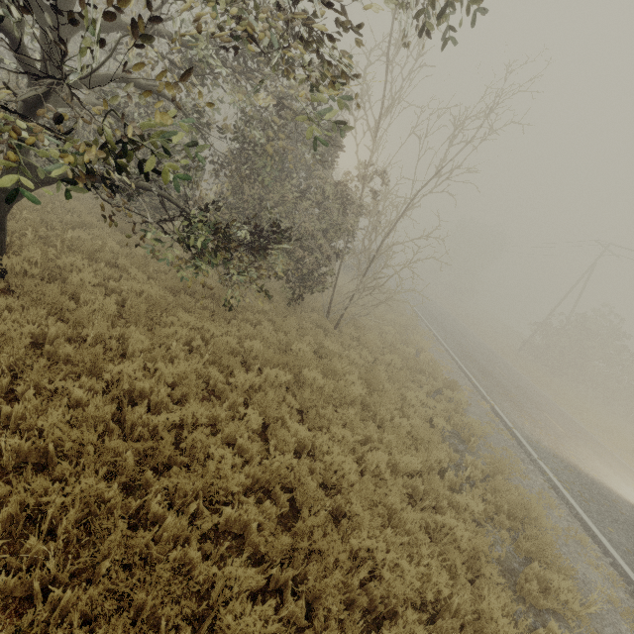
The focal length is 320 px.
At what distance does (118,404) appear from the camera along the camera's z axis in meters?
4.96

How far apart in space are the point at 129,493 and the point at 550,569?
709 centimetres

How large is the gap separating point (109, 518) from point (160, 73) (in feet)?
14.1

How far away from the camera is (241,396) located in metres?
6.11

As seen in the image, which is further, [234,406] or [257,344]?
[257,344]

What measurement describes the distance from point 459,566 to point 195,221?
280 inches

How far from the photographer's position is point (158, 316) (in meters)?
7.20

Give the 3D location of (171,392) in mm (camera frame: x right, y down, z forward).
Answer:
(-2452, 1280, 5355)

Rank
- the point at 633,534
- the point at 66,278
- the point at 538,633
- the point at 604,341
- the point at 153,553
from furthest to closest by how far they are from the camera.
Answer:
the point at 604,341 → the point at 633,534 → the point at 66,278 → the point at 538,633 → the point at 153,553

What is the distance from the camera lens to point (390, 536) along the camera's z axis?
4684 millimetres

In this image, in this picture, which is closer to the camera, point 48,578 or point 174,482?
point 48,578

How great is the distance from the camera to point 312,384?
25.6 ft

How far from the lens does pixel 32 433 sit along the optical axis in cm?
378

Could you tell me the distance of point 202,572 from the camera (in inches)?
131

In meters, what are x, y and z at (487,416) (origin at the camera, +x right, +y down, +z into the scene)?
(6.26, 3.65, 11.61)

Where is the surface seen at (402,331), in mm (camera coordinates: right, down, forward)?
(4405, 738, 16297)

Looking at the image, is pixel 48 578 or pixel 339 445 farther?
pixel 339 445

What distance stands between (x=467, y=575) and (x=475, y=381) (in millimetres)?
11279

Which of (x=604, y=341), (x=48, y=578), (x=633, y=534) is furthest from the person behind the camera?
(x=604, y=341)

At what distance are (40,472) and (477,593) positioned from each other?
616 centimetres

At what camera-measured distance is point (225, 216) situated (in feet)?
34.8

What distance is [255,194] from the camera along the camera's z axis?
33.7 feet

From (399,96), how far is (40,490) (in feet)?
38.9
